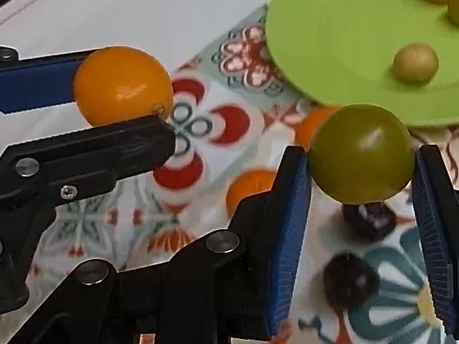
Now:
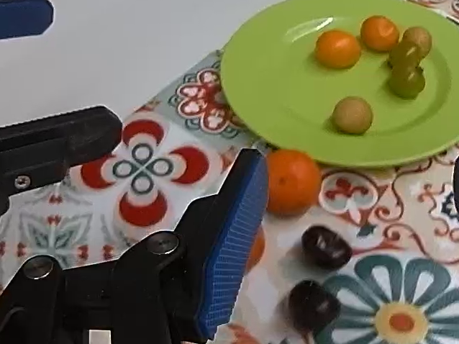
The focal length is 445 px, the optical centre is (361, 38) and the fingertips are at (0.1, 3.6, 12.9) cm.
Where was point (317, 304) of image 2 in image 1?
[355, 279]
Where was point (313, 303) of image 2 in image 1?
[350, 277]
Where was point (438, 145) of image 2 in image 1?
out of view
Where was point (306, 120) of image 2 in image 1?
[357, 74]
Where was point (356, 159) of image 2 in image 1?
[410, 117]
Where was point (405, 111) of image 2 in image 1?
out of view
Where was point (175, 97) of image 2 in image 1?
[219, 54]
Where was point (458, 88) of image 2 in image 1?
out of view
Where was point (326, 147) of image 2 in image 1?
[379, 103]
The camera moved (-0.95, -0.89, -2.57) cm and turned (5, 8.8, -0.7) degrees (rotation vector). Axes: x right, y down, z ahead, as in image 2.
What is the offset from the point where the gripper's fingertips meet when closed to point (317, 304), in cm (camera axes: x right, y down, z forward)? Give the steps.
Same point in image 1: (355, 279)
Lens distortion: too large to triangulate
Depth by eye ≈ 19.0 cm
Right of the camera ≈ -2.2 cm
Down from the camera ≈ 13.1 cm
From the fingertips = (right, down, depth) − fingertips = (-2.2, 13.1, 19.0) − (0.1, 3.6, 12.9) = (-2.3, 9.5, 6.1) cm
Would the fingertips close on that exact spot? no
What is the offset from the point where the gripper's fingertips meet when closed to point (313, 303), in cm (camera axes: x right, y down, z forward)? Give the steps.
Same point in image 1: (350, 277)
Lens distortion: too large to triangulate
Depth by eye ≈ 19.1 cm
Right of the camera ≈ -2.4 cm
Down from the camera ≈ 13.1 cm
From the fingertips = (right, down, depth) − fingertips = (-2.4, 13.1, 19.1) − (0.1, 3.6, 12.9) = (-2.5, 9.5, 6.2) cm
Would the fingertips close on that exact spot? no
